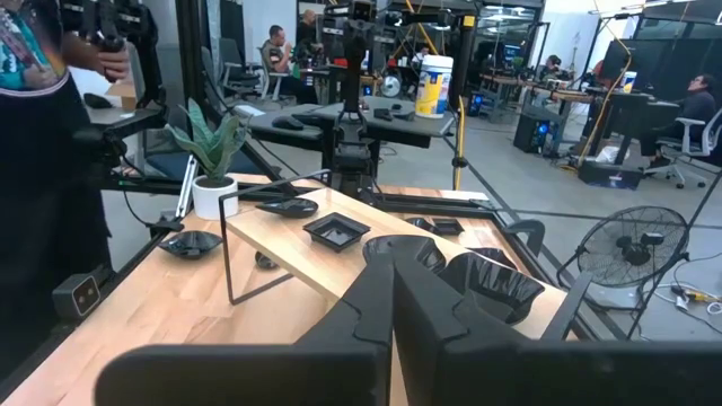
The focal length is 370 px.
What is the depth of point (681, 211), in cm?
333.0
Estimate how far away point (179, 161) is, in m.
1.988
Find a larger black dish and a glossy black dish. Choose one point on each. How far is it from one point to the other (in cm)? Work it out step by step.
Larger black dish: pixel (504, 291), depth ~ 36.1 cm
Glossy black dish: pixel (295, 208), depth ~ 51.4 cm
Gap in the image plane ~ 24.7 cm
Depth gap = 51.4 - 36.1 = 15.3 cm
Straight-line distance = sqrt(gap in the image plane**2 + depth gap**2) = sqrt(24.7**2 + 15.3**2) = 29.1 cm
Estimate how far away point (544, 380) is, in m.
0.036
